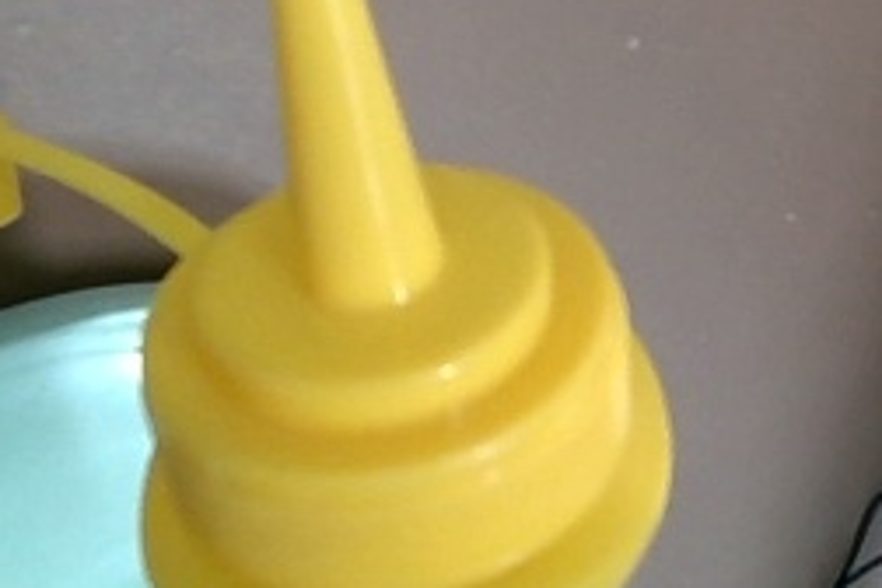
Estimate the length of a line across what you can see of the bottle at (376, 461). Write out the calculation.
True span ≈ 3.9 cm
Edges: (151, 580), (631, 328)
Span in the image = √((631 − 151)² + (580 − 328)²) = 542 px
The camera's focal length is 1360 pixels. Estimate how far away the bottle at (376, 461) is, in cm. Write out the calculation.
Depth = focal length × true span ÷ span in the image = 1360 × 3.9 ÷ 542 = 9.8 cm
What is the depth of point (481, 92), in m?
0.353
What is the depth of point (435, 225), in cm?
9.7
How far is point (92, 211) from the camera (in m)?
0.305
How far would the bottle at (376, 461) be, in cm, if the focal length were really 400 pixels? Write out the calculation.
Depth = focal length × true span ÷ span in the image = 400 × 3.9 ÷ 542 = 2.9 cm
